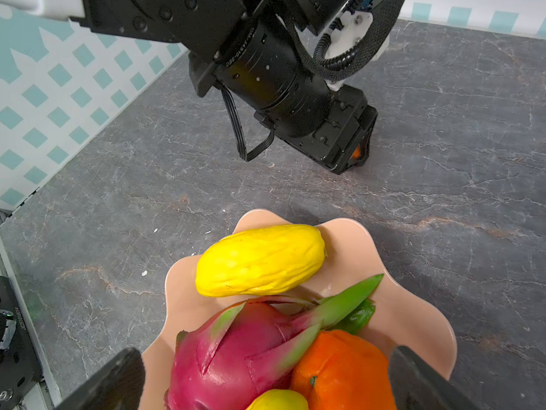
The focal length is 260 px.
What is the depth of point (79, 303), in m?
0.361
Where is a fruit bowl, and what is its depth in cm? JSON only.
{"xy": [408, 323], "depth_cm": 20.2}
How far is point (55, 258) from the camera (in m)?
0.414
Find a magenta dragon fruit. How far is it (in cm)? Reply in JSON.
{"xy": [237, 359], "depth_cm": 18.3}
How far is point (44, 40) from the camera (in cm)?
48.4
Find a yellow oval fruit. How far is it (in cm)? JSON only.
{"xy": [260, 261], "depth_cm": 22.2}
